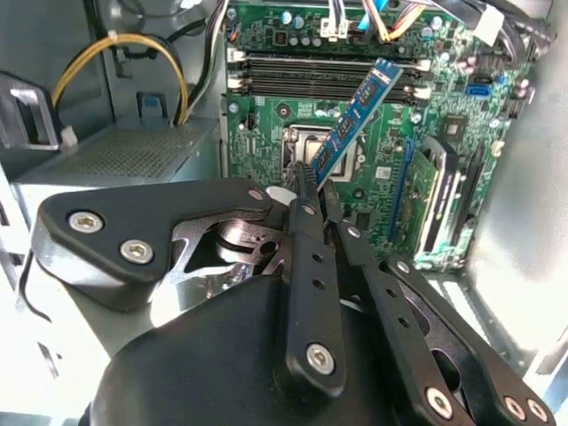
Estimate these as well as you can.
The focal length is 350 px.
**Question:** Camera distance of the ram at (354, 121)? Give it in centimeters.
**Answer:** 15.4 centimeters.

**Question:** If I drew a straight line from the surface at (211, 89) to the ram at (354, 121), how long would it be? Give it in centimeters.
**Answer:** 19.2 centimeters.

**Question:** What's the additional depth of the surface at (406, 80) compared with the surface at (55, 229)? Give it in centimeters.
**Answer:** 21.0 centimeters.

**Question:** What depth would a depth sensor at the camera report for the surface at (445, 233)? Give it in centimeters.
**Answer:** 34.3 centimeters.

